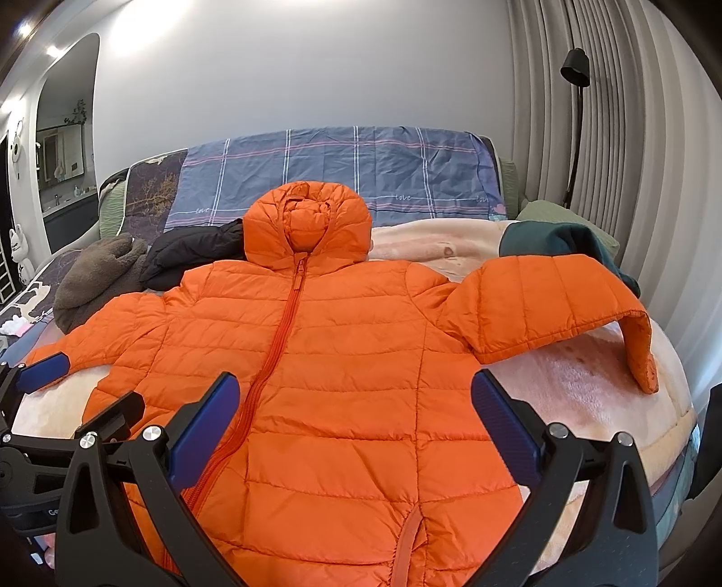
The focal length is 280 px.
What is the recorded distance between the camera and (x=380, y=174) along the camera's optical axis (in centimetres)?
109.7

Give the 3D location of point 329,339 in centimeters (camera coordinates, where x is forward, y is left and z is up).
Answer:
(30.0, 3.0, -5.1)

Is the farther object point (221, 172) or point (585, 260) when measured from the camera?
point (221, 172)

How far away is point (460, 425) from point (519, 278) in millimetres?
179

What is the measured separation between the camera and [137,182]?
1.058 m

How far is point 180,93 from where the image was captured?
1.003 metres

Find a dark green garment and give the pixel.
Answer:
(560, 244)

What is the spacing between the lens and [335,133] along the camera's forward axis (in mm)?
1111

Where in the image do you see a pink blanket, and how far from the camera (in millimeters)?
(587, 389), 182 millimeters

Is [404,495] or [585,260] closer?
[404,495]

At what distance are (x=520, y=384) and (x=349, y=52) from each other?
1.569 meters

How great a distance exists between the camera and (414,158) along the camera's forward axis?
1111 millimetres

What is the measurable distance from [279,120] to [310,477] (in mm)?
1422

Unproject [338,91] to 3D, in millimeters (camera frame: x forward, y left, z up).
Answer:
(1120, 96, 995)

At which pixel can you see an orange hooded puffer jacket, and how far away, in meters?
(357, 361), 0.270 meters

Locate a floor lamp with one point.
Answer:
[576, 72]

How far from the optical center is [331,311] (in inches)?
13.42

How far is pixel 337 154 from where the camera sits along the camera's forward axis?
1.101m

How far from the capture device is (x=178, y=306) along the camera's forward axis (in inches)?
14.30

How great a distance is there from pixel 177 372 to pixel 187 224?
101.2 cm
